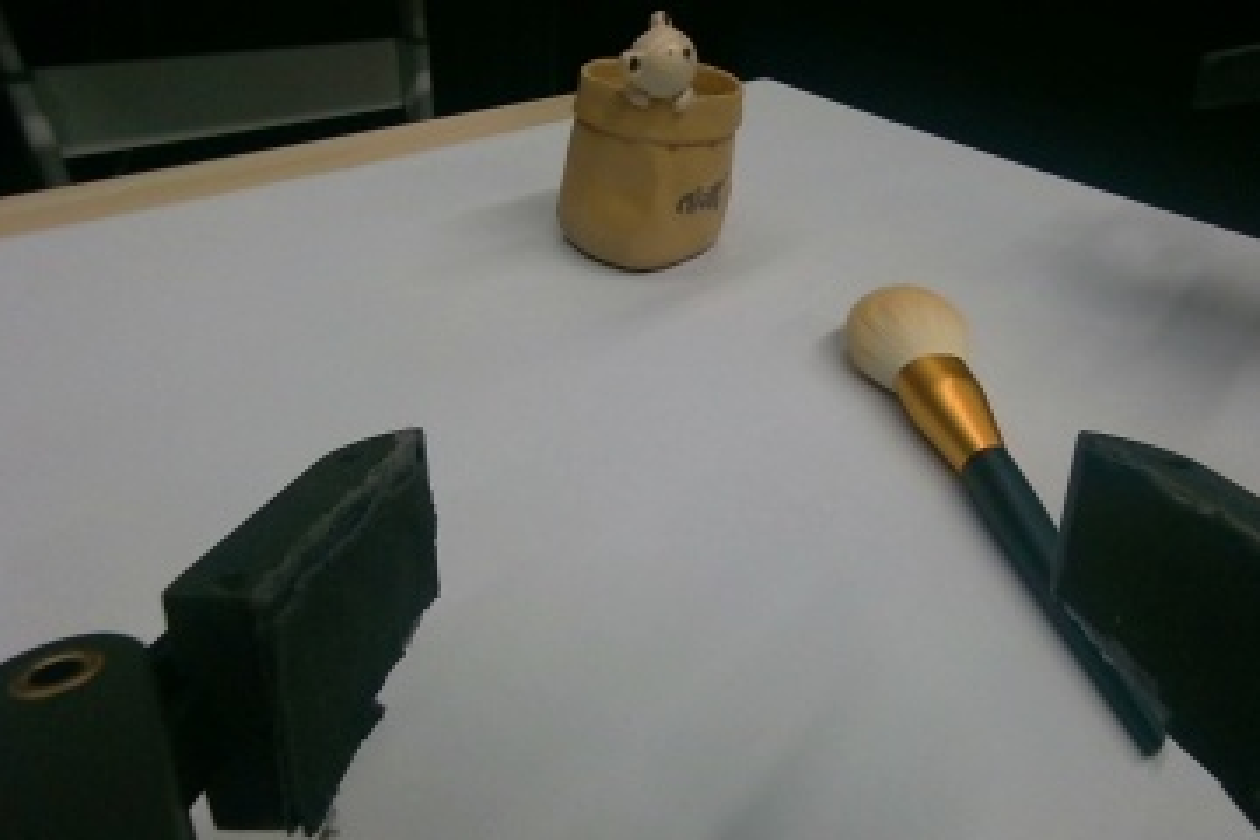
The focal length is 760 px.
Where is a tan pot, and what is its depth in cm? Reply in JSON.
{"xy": [645, 183], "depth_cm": 32.8}
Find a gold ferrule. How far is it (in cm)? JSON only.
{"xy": [939, 390], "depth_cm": 27.0}
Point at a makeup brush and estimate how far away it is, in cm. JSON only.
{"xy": [908, 327], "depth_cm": 28.8}
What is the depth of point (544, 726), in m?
0.176
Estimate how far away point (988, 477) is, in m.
0.243
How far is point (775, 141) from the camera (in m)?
0.523
